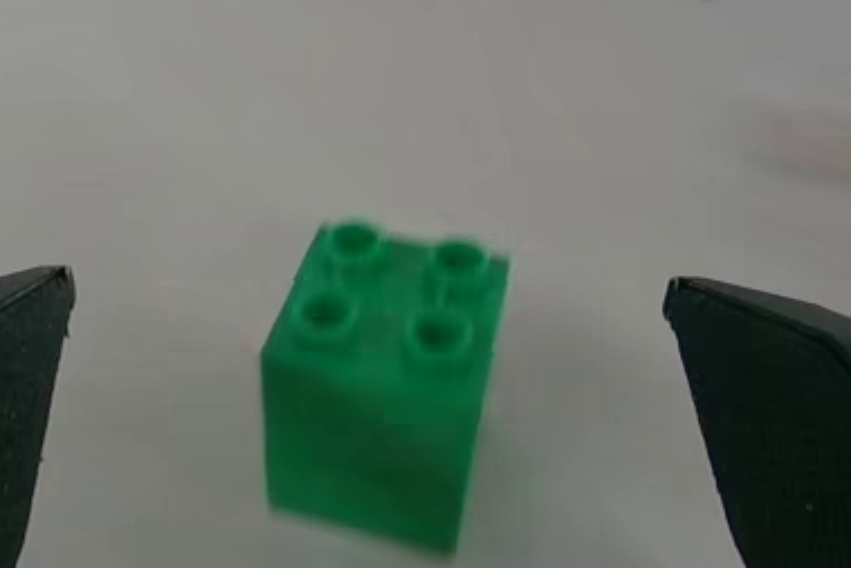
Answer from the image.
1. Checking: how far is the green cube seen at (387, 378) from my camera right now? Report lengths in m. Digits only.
0.126
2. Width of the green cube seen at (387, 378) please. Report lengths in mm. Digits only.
32
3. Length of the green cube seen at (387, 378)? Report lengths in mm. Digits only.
47
